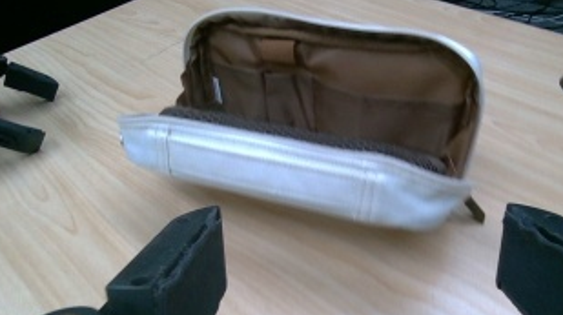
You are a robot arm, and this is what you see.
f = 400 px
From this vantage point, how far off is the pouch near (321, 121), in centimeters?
Maybe 30.7 cm.

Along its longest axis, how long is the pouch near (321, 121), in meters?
Estimated 0.212 m.

